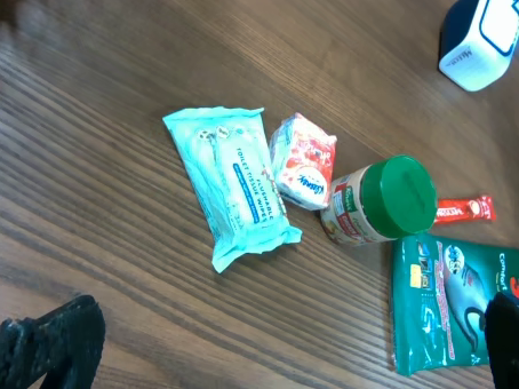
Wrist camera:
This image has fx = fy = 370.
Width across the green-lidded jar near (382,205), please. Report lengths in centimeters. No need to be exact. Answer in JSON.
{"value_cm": 6}

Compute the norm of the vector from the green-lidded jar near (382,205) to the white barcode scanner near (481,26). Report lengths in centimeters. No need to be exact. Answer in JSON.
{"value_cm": 35}

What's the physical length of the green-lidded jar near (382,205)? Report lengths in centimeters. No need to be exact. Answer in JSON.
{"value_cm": 10}

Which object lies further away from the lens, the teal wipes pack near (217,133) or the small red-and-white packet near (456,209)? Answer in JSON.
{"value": "small red-and-white packet"}

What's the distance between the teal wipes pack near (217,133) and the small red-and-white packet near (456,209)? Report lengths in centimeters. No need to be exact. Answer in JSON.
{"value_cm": 31}

